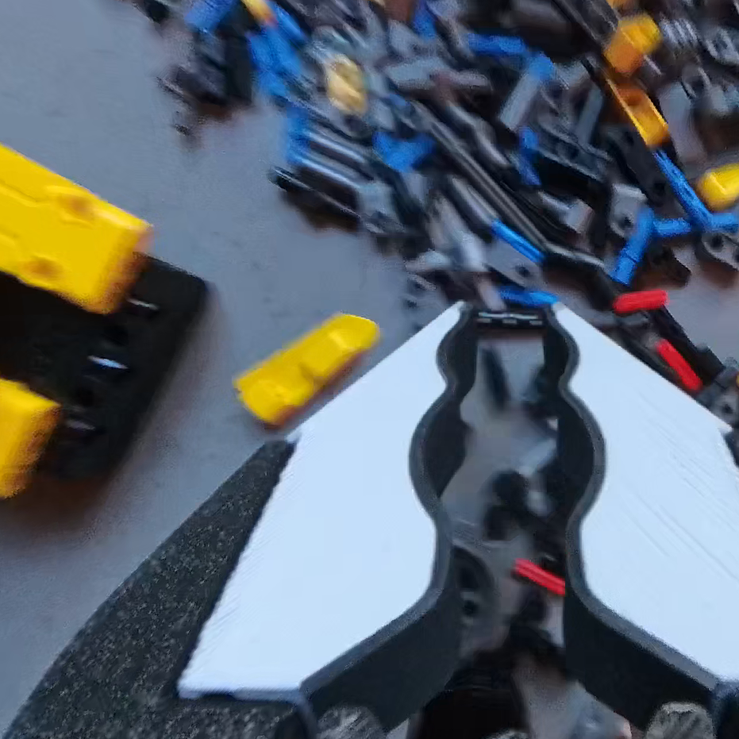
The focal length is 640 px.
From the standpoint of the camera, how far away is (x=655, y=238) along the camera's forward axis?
16.4cm

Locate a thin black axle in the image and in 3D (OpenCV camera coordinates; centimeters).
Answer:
(504, 314), at (3.9, -1.5, 17.2)

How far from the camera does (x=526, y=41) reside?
6.85 inches

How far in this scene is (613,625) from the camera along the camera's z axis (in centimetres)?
6.4

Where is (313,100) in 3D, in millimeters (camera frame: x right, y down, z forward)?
(-12, -73, 184)

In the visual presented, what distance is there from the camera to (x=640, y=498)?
7.8 centimetres

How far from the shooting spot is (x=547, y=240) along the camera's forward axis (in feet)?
0.56

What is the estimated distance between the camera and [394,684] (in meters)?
0.07

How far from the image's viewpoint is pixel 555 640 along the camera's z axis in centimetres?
16.8

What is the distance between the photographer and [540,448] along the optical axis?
172 millimetres
